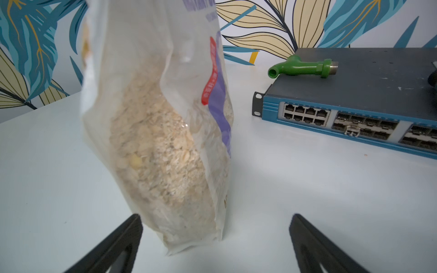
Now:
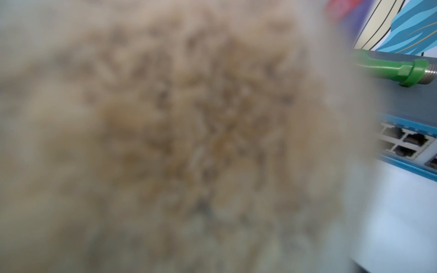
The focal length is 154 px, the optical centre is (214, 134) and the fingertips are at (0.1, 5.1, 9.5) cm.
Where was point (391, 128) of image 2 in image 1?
[309, 109]
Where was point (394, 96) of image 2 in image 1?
[315, 86]
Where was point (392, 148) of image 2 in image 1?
[313, 121]
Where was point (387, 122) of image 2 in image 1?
[305, 106]
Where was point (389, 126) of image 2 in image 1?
[307, 107]
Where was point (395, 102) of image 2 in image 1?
[314, 90]
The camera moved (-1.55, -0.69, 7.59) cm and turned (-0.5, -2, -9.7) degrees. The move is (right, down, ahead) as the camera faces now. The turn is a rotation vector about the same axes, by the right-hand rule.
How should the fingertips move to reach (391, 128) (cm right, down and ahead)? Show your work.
In image 1: (309, 109)
Lens distortion: small
With the camera's turn undone = (309, 109) rotated by (0.5, 2, 9.7) degrees = (320, 124)
Disparity in x = 320 − 391 = -71 px
Pixels from centre = 320 − 214 = 106 px
Depth = (focal length × move right − pixels from centre × move ahead) ÷ disparity = (154 × (-1.55) − 106 × 7.59) ÷ (-71) = (-238.7 − 804.54) ÷ (-71) = -1043.24 ÷ (-71) = 14.7 cm
Right of the camera = (x − centre x) × depth ÷ focal length = (391 − 214) × 14.7 ÷ 154 = 16.9 cm
Down from the camera = (y − centre y) × depth ÷ focal length = (128 − 134) × 14.7 ÷ 154 = -0.6 cm
From the fingertips = (right, down, depth) − fingertips = (16.9, -0.6, 14.7) − (0.1, 5.1, 9.5) = (16.8, -5.7, 5.2) cm
Would closing now pinch that exact spot? no
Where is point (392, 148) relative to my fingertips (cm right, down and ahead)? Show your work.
In image 1: (313, 121)
Lens distortion: small
With the camera's turn undone = (313, 121) rotated by (0.5, 2, 9.7) degrees = (322, 137)
Disparity in x = 322 − 392 = -70 px
Pixels from centre = 322 − 214 = 108 px
Depth = (focal length × move right − pixels from centre × move ahead) ÷ disparity = (154 × (-1.55) − 108 × 7.59) ÷ (-70) = (-238.7 − 819.72) ÷ (-70) = -1058.42 ÷ (-70) = 15.1 cm
Right of the camera ≈ 17.6 cm
Down from the camera ≈ 1.3 cm
From the fingertips = (right, down, depth) − fingertips = (17.6, 1.3, 15.1) − (0.1, 5.1, 9.5) = (17.5, -3.8, 5.6) cm
Would closing now pinch that exact spot? no
